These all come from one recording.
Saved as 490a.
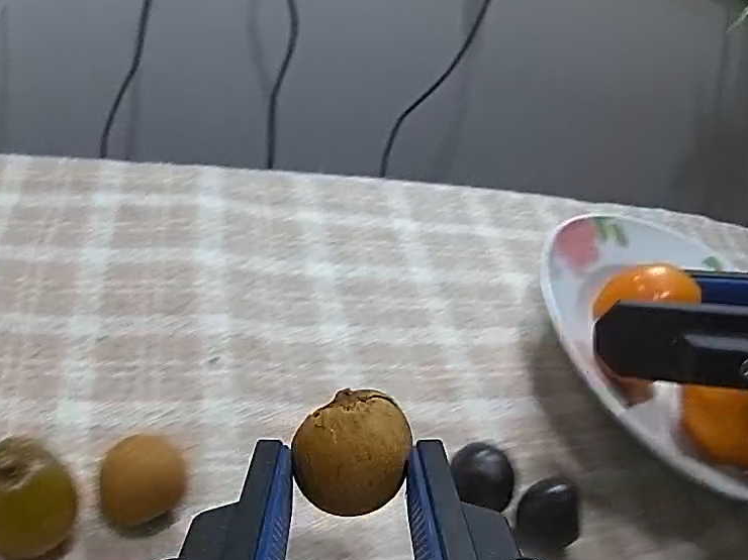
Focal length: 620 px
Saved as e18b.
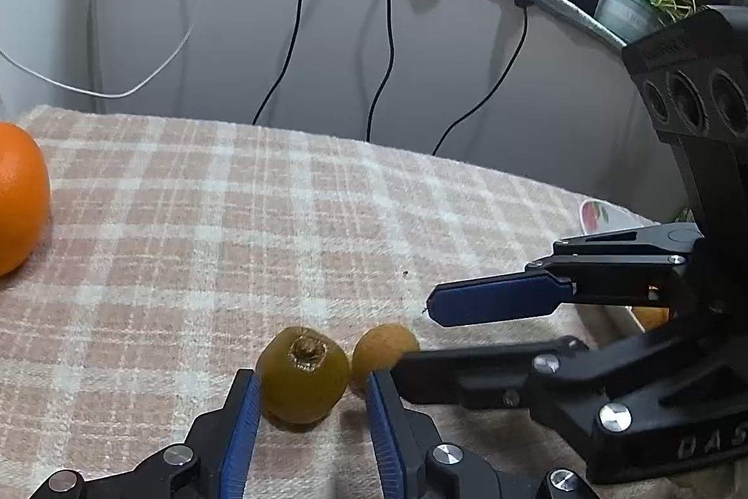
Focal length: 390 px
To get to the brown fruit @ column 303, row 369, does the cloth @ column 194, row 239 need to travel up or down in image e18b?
Down
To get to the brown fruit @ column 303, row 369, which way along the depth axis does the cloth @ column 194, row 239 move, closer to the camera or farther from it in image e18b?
Closer
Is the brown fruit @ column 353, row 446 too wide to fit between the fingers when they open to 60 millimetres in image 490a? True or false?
False
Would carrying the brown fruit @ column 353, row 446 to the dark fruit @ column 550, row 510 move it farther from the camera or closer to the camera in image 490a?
Farther
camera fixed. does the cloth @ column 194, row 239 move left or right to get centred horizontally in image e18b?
Right
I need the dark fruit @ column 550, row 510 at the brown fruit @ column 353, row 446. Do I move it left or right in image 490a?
Left
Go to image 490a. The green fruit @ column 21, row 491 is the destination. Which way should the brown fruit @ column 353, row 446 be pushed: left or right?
Left
